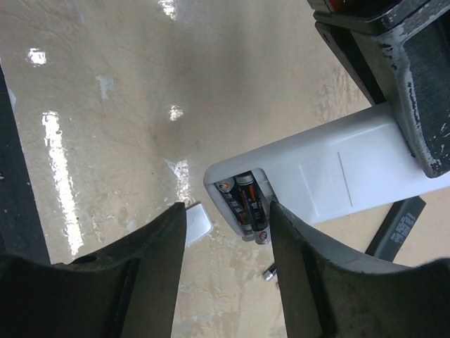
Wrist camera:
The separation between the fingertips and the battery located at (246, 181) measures 27 mm.
